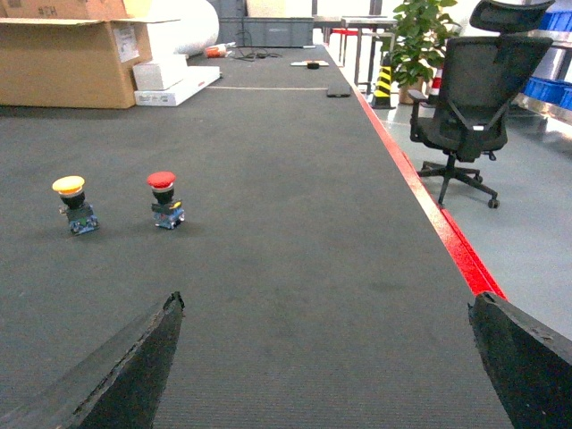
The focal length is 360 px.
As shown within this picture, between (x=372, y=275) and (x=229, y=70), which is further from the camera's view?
(x=229, y=70)

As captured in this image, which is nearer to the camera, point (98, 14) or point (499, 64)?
point (98, 14)

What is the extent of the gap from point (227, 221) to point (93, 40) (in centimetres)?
84.7

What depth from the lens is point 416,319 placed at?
385mm

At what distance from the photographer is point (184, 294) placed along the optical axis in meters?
0.413

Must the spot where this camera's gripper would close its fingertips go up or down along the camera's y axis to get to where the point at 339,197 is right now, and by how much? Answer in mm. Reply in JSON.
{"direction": "up", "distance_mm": 67}

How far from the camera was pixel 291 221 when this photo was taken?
22.10 inches

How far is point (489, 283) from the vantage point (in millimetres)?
441

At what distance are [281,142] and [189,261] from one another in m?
0.500

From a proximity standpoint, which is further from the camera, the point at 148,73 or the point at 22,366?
the point at 148,73

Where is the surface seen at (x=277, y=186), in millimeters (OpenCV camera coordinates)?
(-27, -68, 673)

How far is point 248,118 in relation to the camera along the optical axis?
1060 millimetres

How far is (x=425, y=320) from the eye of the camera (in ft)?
1.260

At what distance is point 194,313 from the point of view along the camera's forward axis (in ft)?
1.275

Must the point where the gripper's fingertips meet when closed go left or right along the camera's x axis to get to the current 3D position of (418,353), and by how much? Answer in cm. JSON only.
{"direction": "right", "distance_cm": 11.5}

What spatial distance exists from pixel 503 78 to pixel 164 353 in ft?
7.435

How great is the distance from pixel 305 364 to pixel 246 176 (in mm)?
451

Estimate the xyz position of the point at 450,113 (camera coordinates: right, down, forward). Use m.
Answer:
(0.893, -0.618, 2.005)

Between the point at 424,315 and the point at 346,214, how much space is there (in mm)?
234

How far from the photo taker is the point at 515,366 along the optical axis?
8.2 centimetres

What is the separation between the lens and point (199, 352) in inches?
13.65

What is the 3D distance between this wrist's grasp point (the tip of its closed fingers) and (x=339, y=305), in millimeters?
312

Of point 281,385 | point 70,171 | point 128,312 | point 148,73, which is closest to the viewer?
point 281,385

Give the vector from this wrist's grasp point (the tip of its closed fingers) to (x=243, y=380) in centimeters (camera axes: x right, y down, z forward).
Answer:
(-5.2, 11.9, 22.1)

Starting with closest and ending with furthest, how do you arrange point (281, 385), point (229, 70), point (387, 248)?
1. point (281, 385)
2. point (387, 248)
3. point (229, 70)

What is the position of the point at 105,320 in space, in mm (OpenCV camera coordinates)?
(-198, 103, 379)

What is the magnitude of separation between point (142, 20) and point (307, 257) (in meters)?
0.983
